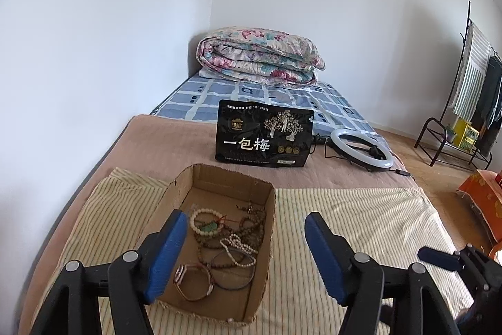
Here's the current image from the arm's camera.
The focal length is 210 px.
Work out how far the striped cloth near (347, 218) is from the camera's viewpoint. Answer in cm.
42 cm
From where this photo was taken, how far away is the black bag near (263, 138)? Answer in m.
0.52 m
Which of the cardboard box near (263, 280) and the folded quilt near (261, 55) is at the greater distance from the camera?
The folded quilt
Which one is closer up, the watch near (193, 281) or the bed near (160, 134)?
The watch
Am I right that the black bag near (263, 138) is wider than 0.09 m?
Yes
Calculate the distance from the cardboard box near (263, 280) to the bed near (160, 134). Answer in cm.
49 cm
